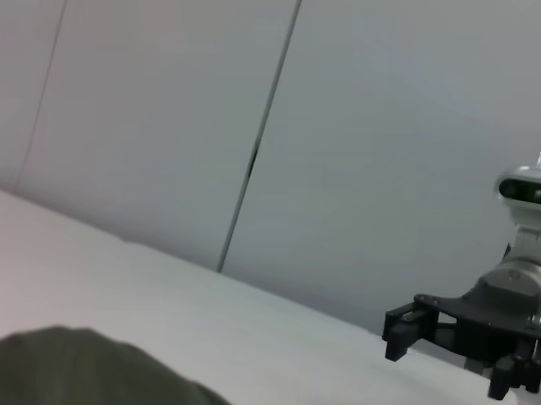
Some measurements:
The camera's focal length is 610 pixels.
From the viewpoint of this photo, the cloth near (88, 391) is 40.5 centimeters away.
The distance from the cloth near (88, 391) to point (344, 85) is 58.4 centimeters.
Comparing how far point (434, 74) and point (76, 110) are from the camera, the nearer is point (434, 74).
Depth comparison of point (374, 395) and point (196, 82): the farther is point (196, 82).
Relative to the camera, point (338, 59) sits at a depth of 86.1 centimeters.
